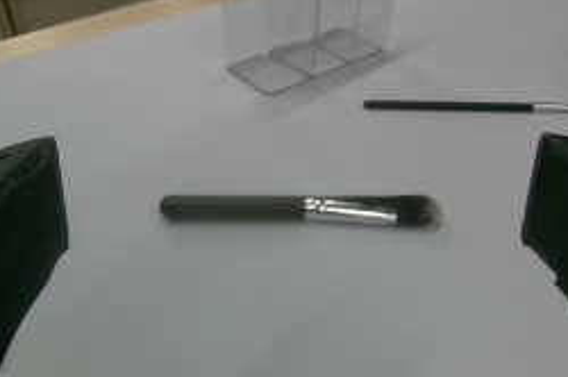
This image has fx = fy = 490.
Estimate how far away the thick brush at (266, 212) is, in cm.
25.1
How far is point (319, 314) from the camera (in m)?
0.210
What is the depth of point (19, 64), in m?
0.400
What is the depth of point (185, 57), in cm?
40.5
